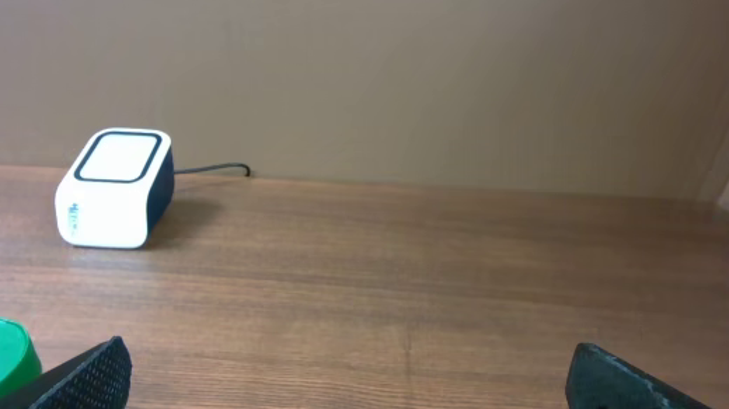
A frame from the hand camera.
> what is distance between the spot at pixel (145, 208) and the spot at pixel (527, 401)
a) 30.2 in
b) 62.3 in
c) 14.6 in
c
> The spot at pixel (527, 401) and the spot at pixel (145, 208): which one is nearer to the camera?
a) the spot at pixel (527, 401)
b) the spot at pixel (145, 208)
a
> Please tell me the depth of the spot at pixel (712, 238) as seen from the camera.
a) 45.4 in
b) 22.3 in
b
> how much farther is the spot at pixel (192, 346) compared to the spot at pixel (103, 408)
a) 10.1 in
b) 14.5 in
a
